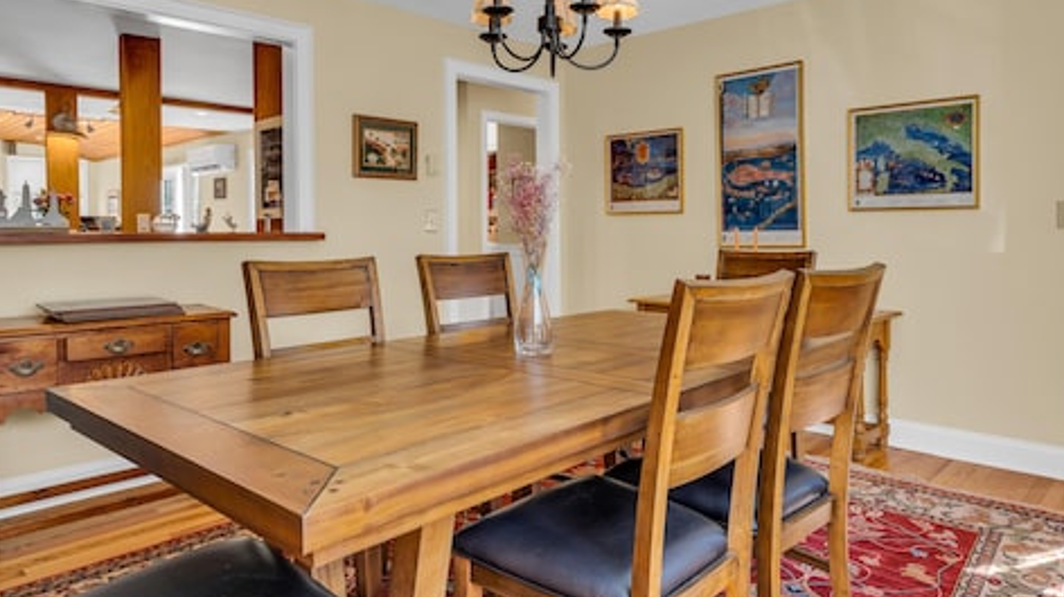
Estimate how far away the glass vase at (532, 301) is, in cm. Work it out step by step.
Edges: (533, 249), (532, 356)
True span ≈ 28.5 cm
Span in the image = √((533 - 532)² + (356 - 249)²) = 107 px
Focal length ≈ 720 px
Depth = focal length × true span / span in the image = 720 × 28.5 / 107 = 191.8 cm
